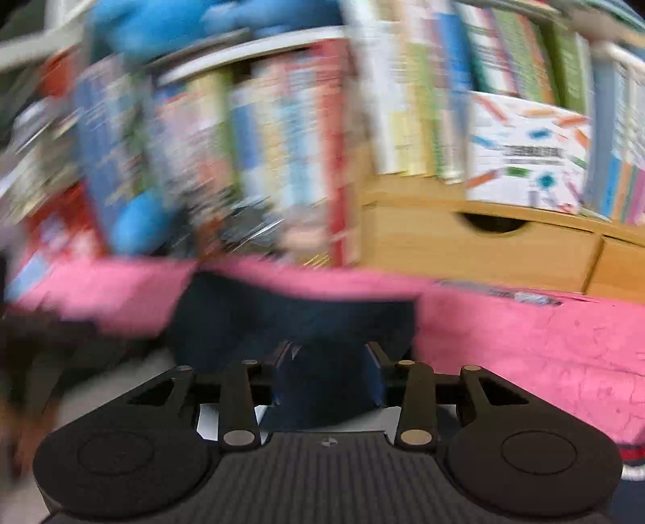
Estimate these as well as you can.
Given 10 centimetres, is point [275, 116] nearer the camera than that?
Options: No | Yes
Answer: No
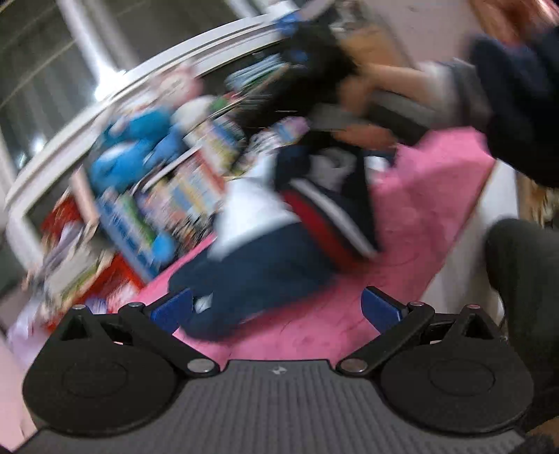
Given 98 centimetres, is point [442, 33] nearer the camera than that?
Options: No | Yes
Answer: Yes
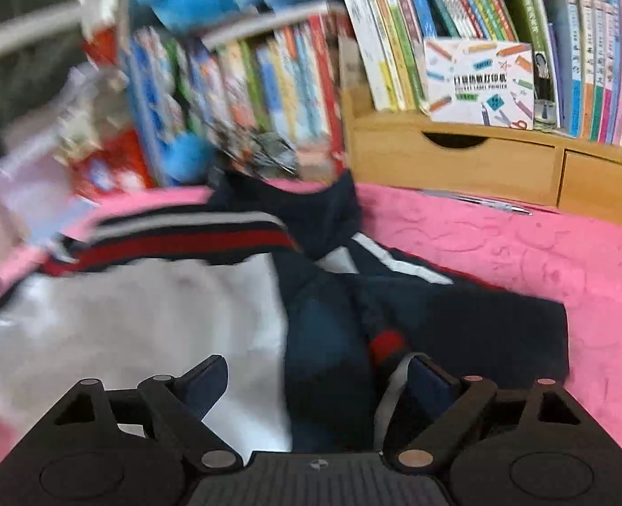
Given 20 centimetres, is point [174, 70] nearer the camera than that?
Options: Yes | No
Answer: No
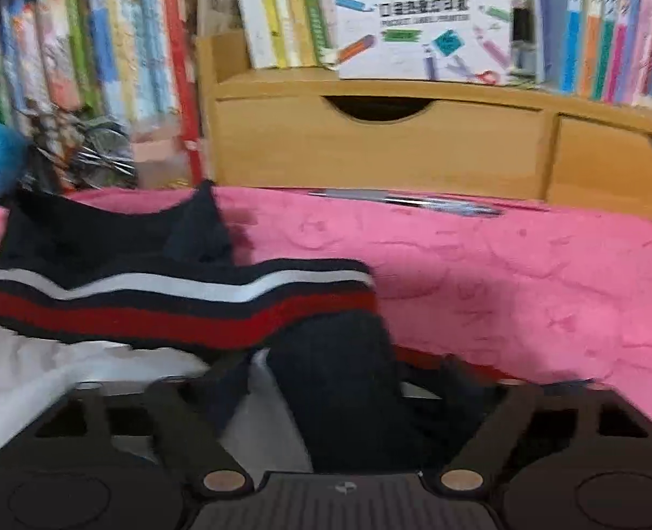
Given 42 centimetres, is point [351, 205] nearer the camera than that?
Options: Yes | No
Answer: Yes
